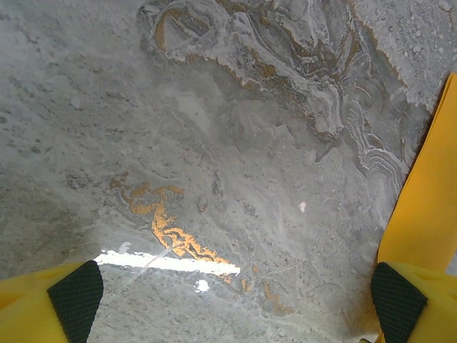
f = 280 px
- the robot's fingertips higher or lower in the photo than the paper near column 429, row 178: lower
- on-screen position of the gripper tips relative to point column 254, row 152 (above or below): below
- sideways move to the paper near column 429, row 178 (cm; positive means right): +13.1
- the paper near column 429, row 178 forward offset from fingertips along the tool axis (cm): 10.0
